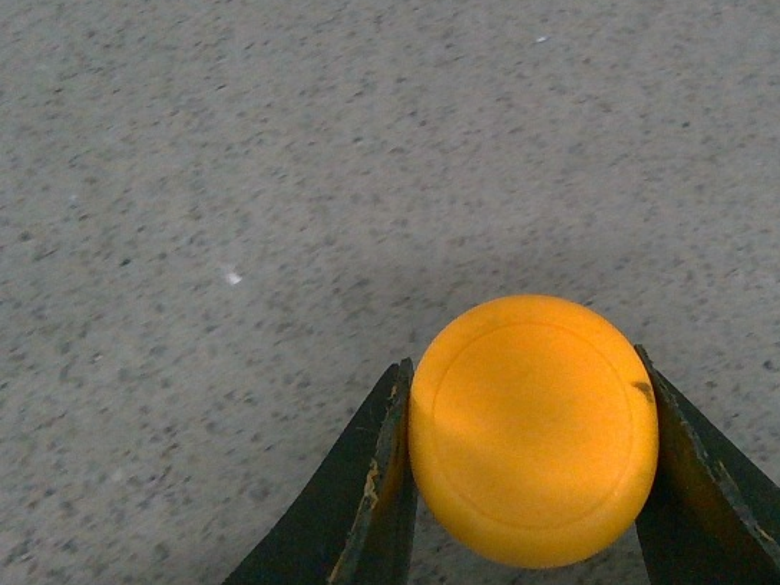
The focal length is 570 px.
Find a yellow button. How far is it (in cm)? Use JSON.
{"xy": [534, 439], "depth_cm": 8.0}
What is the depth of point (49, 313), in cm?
15.8
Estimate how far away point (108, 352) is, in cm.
15.6
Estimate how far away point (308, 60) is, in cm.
20.9
